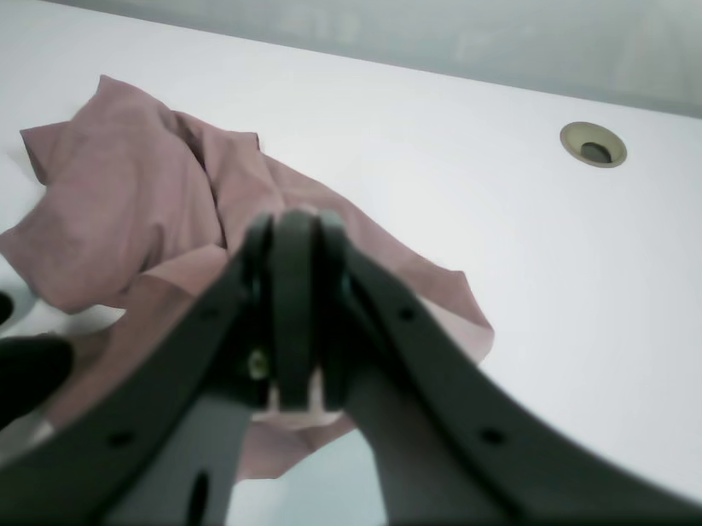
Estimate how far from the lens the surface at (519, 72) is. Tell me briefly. In camera coordinates, the surface at (519, 72) has a depth of 61.9 cm.
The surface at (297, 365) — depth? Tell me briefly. The surface at (297, 365) lies at roughly 9.5 cm from the camera.
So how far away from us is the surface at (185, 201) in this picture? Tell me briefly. The range from the camera to the surface at (185, 201) is 34.3 cm.
